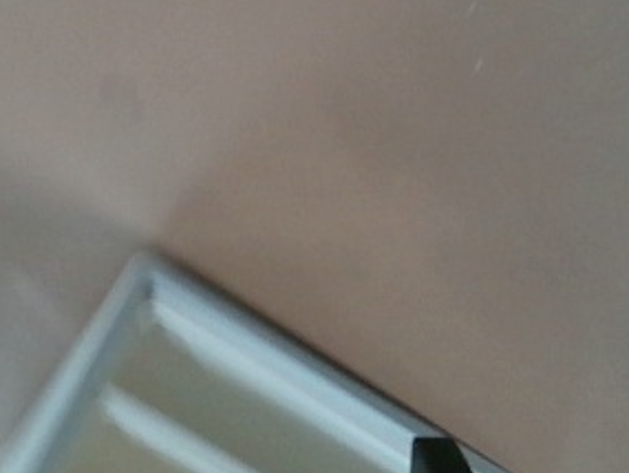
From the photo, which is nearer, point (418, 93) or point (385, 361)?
point (418, 93)

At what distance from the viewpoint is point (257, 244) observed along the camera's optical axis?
0.459 meters

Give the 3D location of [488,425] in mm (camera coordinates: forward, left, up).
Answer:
(505, -96, -105)

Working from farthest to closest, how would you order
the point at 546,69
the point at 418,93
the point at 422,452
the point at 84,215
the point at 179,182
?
1. the point at 84,215
2. the point at 179,182
3. the point at 418,93
4. the point at 546,69
5. the point at 422,452

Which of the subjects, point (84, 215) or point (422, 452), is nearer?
point (422, 452)

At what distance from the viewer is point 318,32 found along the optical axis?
14.17 inches

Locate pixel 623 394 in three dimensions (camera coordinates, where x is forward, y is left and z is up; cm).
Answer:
(45.6, -15.3, -7.8)

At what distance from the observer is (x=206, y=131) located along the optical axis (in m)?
0.416

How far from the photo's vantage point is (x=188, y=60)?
0.389 metres

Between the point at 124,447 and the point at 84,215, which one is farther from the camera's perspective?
the point at 84,215

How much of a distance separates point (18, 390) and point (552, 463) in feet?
1.249

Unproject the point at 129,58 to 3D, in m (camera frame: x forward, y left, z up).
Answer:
(0.397, 0.089, 0.085)

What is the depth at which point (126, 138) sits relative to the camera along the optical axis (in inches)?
17.05

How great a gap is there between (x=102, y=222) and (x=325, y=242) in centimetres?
13.4

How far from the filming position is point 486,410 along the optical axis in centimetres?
49.7

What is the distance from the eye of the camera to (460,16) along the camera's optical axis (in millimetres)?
338

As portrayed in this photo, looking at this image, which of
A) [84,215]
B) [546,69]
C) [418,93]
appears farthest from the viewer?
[84,215]

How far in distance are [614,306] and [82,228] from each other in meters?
0.286

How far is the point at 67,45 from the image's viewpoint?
402 mm

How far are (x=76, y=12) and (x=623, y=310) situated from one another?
290mm

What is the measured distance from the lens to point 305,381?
1.625 ft

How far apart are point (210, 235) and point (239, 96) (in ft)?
0.321

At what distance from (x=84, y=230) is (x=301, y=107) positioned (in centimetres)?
17.4
